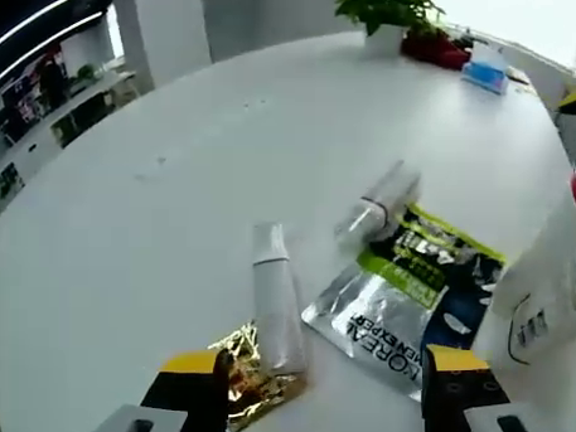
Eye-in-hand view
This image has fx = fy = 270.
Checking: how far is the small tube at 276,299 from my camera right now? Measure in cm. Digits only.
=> 17
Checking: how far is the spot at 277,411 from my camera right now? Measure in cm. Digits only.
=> 14
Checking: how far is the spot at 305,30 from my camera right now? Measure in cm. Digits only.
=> 215
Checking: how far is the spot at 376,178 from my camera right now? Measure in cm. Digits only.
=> 28
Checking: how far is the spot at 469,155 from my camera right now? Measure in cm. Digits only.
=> 31
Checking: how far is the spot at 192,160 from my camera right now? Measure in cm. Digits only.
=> 36
